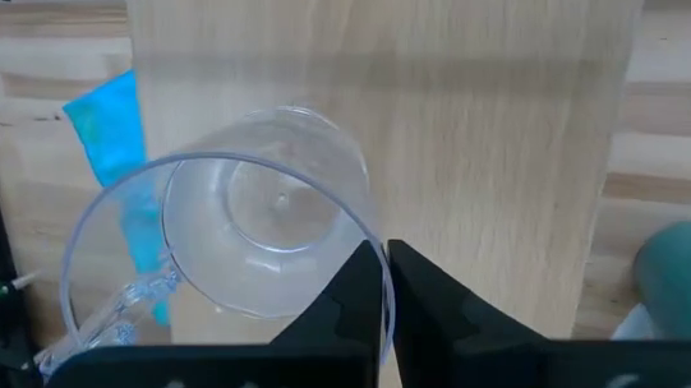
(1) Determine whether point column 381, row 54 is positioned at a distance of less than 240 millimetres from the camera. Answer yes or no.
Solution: Yes.
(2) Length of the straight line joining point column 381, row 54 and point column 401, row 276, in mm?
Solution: About 95 millimetres.
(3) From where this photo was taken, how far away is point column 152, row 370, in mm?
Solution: About 35 millimetres.
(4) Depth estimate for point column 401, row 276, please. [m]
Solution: About 0.083 metres.
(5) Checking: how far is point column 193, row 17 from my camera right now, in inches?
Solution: About 6.7 inches.
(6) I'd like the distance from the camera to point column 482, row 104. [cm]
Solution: About 14.4 centimetres.
